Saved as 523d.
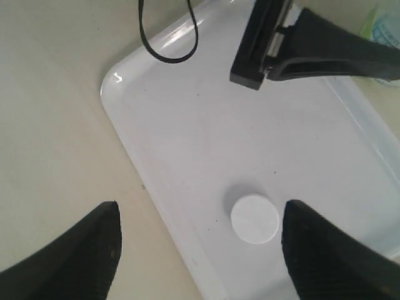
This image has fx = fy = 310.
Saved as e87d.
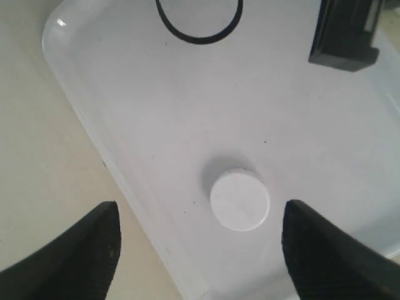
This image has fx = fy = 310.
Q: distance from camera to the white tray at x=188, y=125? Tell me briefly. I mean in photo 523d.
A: Somewhere near 30.1 cm.
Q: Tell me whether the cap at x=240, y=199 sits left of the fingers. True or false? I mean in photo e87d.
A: false
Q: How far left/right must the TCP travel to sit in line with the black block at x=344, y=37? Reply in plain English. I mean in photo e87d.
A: Roughly 4.9 cm to the right for the black block at x=344, y=37.
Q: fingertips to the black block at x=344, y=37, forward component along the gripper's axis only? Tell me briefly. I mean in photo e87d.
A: 1.3 cm from the fingertips.
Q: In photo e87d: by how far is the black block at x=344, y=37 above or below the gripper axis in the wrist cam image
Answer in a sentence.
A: Jog 6.8 cm up.
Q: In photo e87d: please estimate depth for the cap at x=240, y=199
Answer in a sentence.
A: It's roughly 21.6 cm from the lens.
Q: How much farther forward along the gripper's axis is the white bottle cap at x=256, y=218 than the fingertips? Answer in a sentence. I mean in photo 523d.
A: That'd be 12.7 cm.
